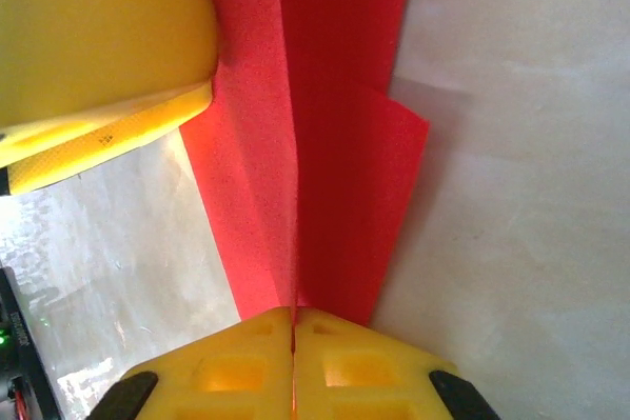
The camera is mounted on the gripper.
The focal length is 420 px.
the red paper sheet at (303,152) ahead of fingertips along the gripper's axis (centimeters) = 0.8
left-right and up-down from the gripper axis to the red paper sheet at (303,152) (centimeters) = 0.2 right, 4.0 up
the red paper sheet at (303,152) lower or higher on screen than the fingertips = higher
